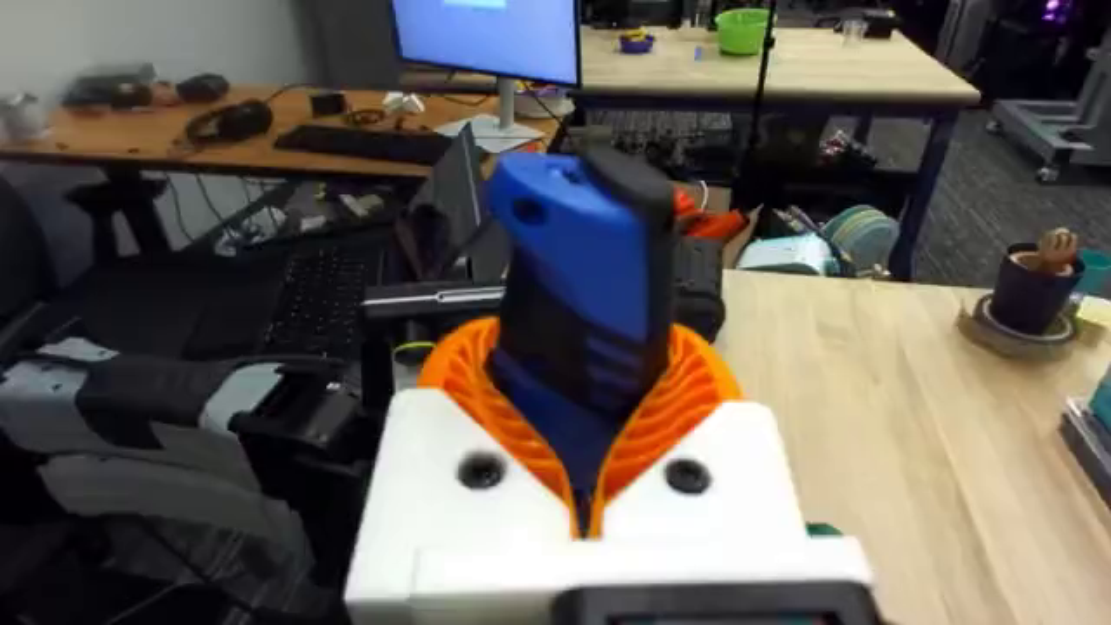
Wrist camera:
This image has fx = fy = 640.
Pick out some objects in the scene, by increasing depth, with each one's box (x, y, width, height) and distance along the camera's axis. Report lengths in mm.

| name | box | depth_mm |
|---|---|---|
| dark plant pot | [989, 243, 96, 92] | 707 |
| black laptop | [182, 127, 327, 232] | 834 |
| black keyboard | [264, 245, 118, 114] | 835 |
| black keyboard | [274, 125, 179, 40] | 1577 |
| black headphones | [184, 99, 89, 49] | 1651 |
| clear glass cup | [842, 19, 24, 28] | 2547 |

